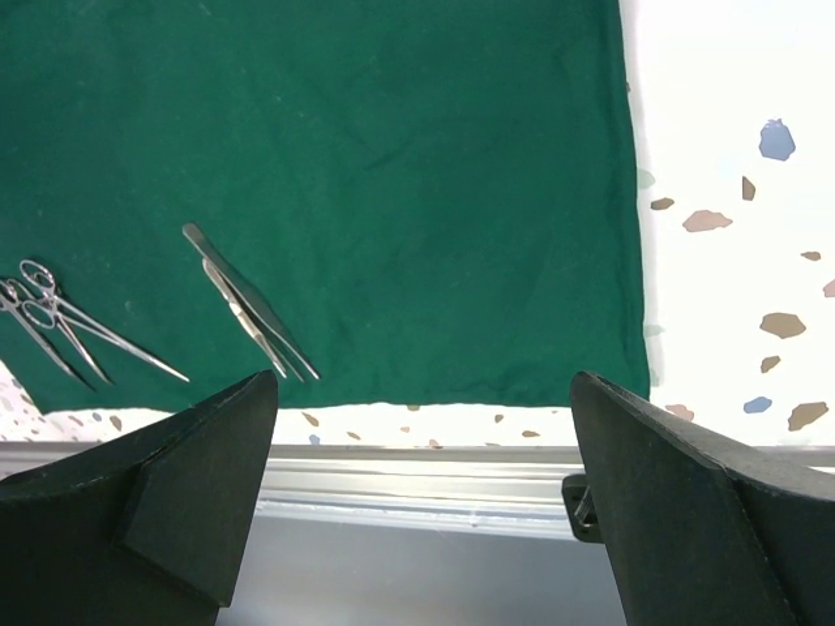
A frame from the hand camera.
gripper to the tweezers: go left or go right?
Left, judging by the image.
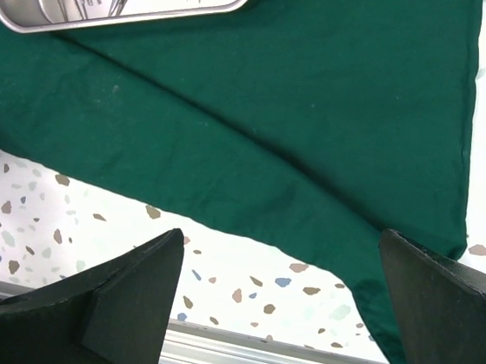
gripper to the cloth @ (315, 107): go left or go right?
Right, judging by the image.
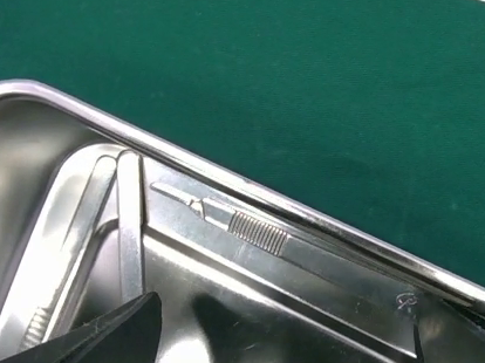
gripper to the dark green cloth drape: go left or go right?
Right, judging by the image.
